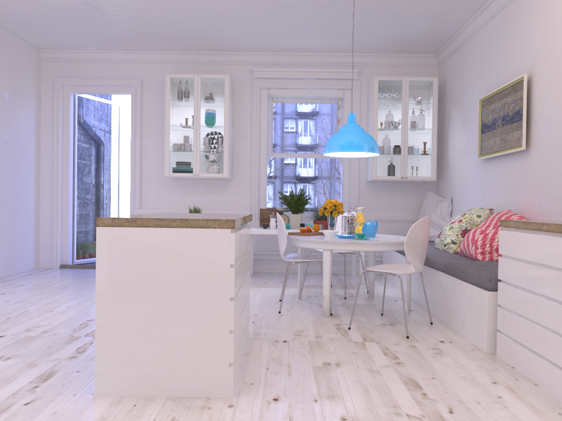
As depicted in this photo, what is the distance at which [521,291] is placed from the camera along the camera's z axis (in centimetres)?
270

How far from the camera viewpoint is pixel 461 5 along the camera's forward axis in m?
4.86

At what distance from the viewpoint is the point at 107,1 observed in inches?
193

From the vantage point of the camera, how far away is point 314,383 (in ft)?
8.18

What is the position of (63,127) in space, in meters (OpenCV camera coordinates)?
(-2.95, -1.13, 6.61)

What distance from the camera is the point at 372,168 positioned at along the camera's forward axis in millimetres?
6132

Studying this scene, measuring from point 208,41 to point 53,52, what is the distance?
2.18 metres

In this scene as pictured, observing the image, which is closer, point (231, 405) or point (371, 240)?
point (231, 405)

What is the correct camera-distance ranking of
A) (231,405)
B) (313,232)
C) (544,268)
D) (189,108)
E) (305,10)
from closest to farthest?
1. (231,405)
2. (544,268)
3. (313,232)
4. (305,10)
5. (189,108)

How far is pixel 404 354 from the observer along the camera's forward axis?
9.86 ft

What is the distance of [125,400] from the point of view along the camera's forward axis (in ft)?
7.37

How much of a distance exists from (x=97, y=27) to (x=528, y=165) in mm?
4793

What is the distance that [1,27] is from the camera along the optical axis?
18.5 feet

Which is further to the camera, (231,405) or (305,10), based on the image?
(305,10)

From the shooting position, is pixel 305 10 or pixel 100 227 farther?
pixel 305 10

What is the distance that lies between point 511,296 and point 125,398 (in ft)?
7.12

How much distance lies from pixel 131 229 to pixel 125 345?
1.80 feet

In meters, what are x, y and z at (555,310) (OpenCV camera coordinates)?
(1.33, 0.49, 2.36)

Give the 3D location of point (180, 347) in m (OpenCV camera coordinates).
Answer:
(-0.47, 0.64, 2.29)

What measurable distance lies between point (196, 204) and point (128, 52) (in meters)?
2.22

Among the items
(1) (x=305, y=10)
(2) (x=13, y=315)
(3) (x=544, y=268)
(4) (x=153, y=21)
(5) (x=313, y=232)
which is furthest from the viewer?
(4) (x=153, y=21)

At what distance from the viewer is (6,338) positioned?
3218 mm

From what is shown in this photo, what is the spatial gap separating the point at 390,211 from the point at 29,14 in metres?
4.87
